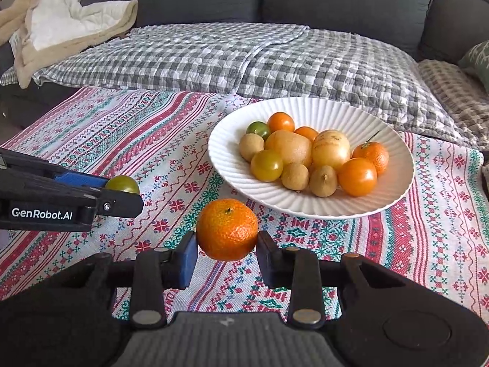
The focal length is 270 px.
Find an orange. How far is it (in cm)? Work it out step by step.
Position in the image: (227, 229)
Endpoints: (195, 229), (257, 229)
Apparent size = 257 - 195 = 62 px
Real size ≈ 3.1 cm
Distance from the camera = focal length · real size / apparent size = 270 · 3.1 / 62 = 13.5 cm
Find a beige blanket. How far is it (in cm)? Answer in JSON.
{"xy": [55, 28], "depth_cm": 88.2}
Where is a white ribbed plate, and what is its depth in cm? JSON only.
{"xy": [320, 114], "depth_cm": 32.4}
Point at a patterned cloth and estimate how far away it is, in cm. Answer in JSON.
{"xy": [437, 237], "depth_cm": 18.5}
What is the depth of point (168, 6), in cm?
92.9
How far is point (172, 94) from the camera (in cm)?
44.3
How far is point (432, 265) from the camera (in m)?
0.169
